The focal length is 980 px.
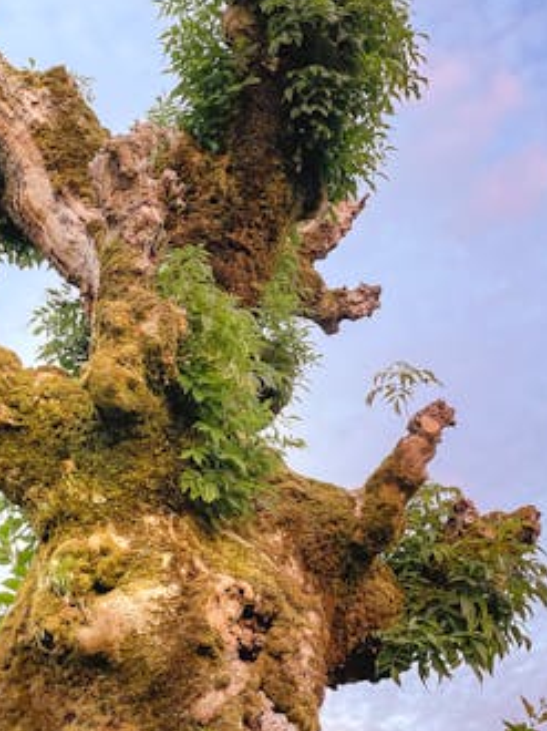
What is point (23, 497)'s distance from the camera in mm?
7000

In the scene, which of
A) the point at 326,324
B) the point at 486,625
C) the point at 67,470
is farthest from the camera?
the point at 326,324

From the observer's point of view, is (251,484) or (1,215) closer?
(251,484)

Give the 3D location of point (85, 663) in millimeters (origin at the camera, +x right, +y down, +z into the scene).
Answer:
(-1176, 1860, 6022)

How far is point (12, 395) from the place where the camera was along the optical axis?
7.17m

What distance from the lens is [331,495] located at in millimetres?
8575

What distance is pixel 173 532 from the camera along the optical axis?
6837mm

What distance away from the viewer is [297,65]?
10190 mm

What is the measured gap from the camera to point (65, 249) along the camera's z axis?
9.24 meters

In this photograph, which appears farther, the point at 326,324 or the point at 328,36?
the point at 326,324

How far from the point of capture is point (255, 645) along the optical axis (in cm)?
666

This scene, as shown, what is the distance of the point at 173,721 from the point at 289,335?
15.6 feet

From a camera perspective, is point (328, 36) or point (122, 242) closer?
point (122, 242)

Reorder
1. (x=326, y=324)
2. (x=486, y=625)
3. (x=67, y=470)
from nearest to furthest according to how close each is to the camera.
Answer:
(x=67, y=470) → (x=486, y=625) → (x=326, y=324)

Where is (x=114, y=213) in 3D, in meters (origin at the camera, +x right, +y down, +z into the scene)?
(-1.33, -1.27, 8.09)

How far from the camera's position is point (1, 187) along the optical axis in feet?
34.4

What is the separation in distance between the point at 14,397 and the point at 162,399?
111cm

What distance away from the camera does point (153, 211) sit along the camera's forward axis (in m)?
8.06

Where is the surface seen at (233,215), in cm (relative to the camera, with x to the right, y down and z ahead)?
(-41, -150, 985)

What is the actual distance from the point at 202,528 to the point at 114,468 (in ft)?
2.65

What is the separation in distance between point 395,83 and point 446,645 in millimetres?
5778

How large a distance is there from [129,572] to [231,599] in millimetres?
744

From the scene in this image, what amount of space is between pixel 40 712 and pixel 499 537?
4.41 m
